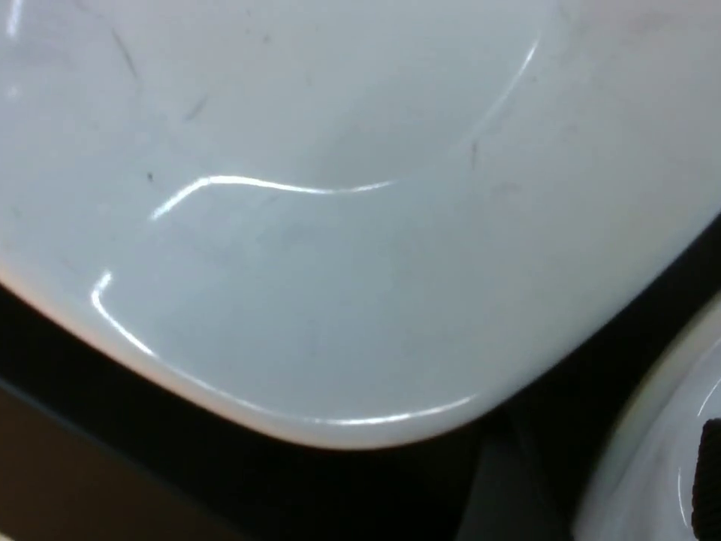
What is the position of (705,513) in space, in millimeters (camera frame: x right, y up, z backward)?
(56, -40, -110)

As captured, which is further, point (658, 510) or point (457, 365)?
point (658, 510)

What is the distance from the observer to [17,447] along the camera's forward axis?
96 millimetres

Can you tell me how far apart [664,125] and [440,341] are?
1.64 inches

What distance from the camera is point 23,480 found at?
9.9 centimetres

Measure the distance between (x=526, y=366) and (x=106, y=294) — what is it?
0.198ft

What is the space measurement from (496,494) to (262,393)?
36 millimetres

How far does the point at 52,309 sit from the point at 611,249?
77 mm

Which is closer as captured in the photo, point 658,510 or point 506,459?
point 506,459

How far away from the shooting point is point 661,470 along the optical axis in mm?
129

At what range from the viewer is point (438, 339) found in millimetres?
99

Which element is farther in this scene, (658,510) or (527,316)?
(658,510)

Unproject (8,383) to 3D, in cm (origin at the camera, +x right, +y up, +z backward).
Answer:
(-4.8, -1.5, -9.2)

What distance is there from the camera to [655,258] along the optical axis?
0.294 feet

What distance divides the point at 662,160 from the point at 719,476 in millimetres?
53

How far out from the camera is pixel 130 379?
0.103 metres

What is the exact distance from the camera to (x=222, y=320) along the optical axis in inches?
3.92

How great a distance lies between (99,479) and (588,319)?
0.239 ft

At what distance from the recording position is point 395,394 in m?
0.098

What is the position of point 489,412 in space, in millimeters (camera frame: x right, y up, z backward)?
(19, -21, -102)

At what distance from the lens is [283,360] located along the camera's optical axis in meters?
0.099
